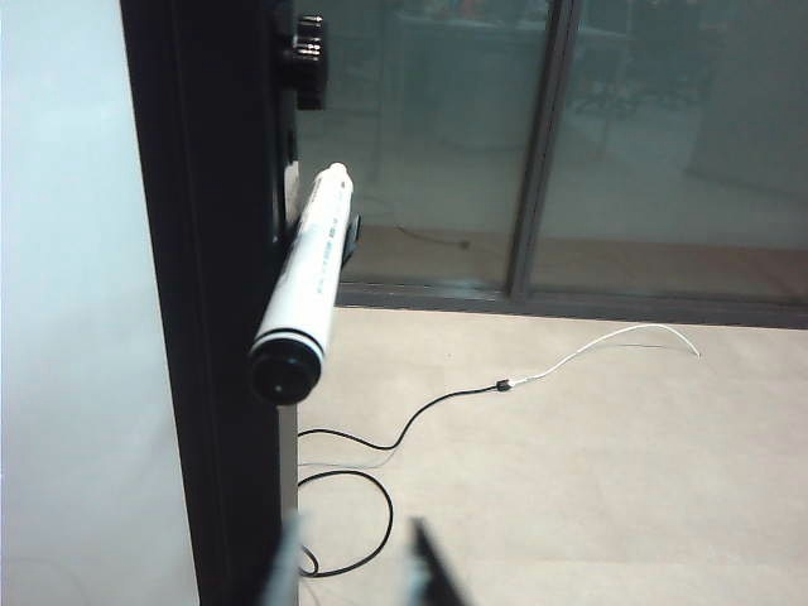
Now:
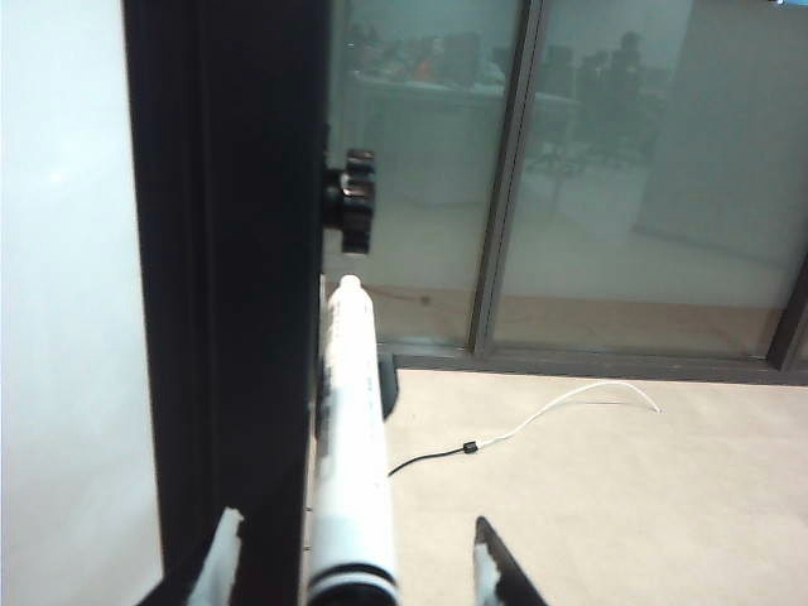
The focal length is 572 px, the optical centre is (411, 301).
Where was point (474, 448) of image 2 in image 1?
[506, 386]
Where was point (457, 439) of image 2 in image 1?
[491, 378]
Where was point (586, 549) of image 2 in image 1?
[614, 482]
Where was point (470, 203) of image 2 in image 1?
[510, 144]
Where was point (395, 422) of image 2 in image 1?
[431, 361]
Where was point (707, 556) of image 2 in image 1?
[736, 493]
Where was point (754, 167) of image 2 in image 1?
out of view
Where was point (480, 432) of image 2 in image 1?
[514, 371]
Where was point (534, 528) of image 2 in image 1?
[564, 460]
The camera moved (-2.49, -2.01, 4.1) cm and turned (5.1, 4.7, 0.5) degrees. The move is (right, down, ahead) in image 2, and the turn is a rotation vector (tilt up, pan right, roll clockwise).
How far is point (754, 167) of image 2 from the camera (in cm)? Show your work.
In image 1: out of view, so can't triangulate
Depth by eye ~ 152.1 cm
